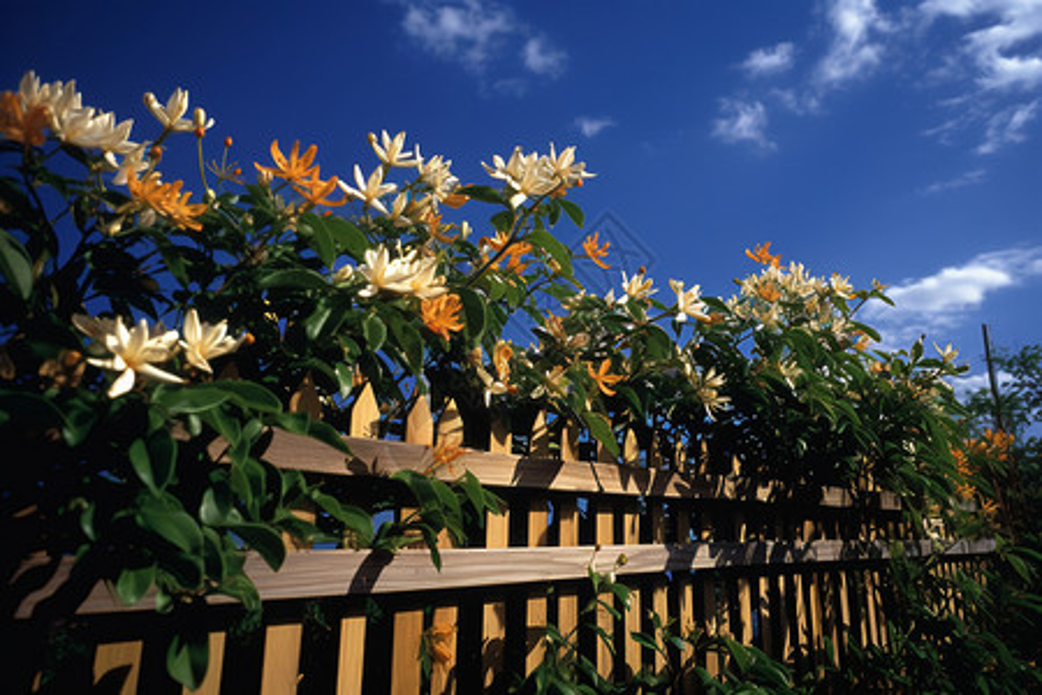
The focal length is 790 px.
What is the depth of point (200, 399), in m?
1.204
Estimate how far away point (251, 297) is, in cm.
156.3
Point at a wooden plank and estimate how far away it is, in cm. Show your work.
Location: (503, 564)
Edges: (24, 605), (989, 543)
Size in the image = sqrt((989 - 24)^2 + (605 - 543)^2) = 967 px
Physical size: about 220.3 cm
Distance = focal length * physical size / size in the image = 790 * 220.3 / 967 = 180.0 cm
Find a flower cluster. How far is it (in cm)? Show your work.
Location: (153, 348)
Edges: (89, 357), (246, 339)
Size in the image = sqrt((246 - 89)^2 + (357 - 339)^2) = 158 px
Physical size: about 23.9 cm
Distance = focal length * physical size / size in the image = 790 * 23.9 / 158 = 119.5 cm
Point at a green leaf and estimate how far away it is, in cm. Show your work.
Location: (311, 429)
Edges: (276, 415), (350, 450)
Size in the image = sqrt((350 - 276)^2 + (450 - 415)^2) = 82 px
Physical size: about 14.1 cm
Distance = focal length * physical size / size in the image = 790 * 14.1 / 82 = 135.8 cm
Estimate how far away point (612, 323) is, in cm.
216.4
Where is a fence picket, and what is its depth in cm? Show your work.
Location: (494, 543)
Edges: (489, 686), (499, 420)
Size in the image = sqrt((499 - 489)^2 + (686 - 420)^2) = 266 px
Physical size: about 65.5 cm
Distance = focal length * physical size / size in the image = 790 * 65.5 / 266 = 194.5 cm
